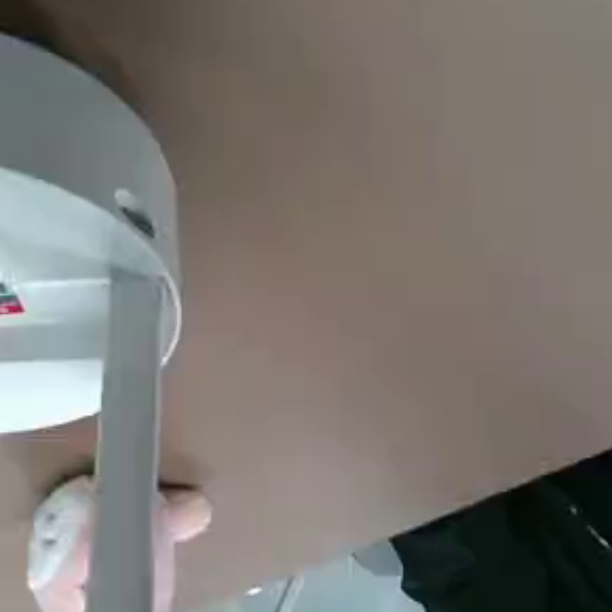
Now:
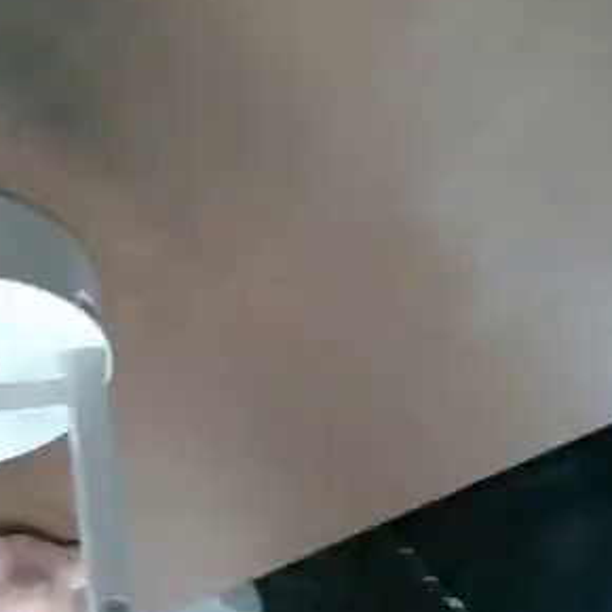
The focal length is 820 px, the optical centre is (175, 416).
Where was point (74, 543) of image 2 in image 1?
[180, 487]
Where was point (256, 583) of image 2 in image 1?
[394, 543]
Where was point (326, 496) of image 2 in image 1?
[479, 438]
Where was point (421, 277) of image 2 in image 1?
out of view
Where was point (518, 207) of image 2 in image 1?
out of view
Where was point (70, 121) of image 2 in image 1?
out of view
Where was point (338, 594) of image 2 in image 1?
[490, 557]
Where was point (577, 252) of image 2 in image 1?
out of view
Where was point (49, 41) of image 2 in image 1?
out of view
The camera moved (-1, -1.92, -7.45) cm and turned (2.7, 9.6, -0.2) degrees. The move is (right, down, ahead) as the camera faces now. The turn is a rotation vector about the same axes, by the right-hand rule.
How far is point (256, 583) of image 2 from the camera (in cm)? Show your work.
Match in image 1: (394, 543)
Lens distortion: small
Corrected for the turn = (394, 543) rotated by (-2.7, -9.6, 0.2) degrees = (253, 579)
Parallax in y = 579 - 583 = -4 px, too small to triangulate
Depth ≈ 87.4 cm
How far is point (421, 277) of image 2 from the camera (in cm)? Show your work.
Match in image 1: out of view, so can't triangulate
Depth ≈ 34.8 cm
